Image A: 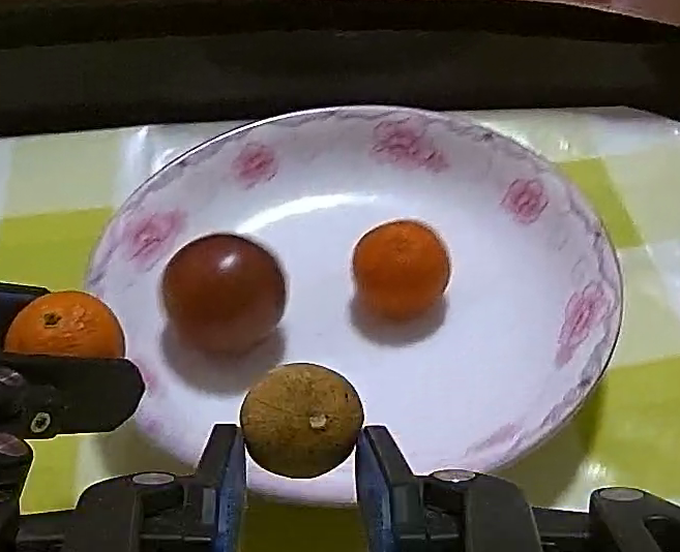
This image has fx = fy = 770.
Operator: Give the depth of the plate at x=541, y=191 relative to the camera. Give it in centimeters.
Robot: 28.3 centimeters
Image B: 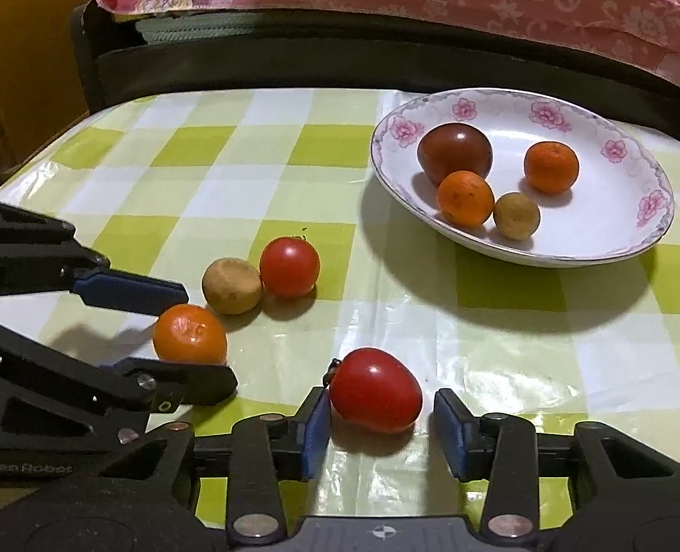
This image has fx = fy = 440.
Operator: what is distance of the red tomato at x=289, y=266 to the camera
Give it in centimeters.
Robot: 19.4 centimeters
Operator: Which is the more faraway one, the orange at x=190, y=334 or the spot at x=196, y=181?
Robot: The spot at x=196, y=181
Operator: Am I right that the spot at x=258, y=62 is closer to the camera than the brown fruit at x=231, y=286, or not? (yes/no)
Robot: No
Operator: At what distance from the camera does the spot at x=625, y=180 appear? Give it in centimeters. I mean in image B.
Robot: 22.7 centimeters
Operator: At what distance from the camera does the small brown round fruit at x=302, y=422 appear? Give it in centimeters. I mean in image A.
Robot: 14.5 centimeters
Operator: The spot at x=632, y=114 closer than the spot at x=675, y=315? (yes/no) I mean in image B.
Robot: No
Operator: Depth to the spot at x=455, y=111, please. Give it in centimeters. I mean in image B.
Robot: 28.4 centimeters
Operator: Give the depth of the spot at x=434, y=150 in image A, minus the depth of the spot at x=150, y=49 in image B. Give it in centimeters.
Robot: -6.2 centimeters
